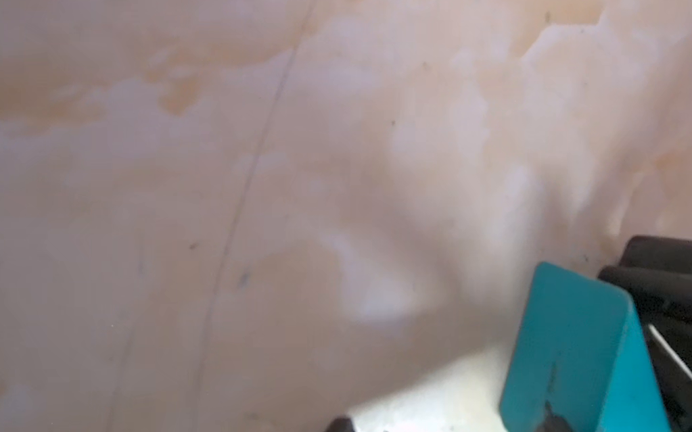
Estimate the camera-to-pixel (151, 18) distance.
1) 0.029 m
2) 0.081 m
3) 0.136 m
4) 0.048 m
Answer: 2) 0.081 m
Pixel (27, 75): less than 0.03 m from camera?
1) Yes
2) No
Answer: 2) No
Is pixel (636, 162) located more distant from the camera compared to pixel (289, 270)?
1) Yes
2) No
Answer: 1) Yes
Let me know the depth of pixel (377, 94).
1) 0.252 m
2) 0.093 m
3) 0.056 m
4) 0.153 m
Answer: 2) 0.093 m
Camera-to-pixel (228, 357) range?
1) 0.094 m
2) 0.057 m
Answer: 1) 0.094 m
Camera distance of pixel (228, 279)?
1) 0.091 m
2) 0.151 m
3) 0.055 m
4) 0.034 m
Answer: 1) 0.091 m
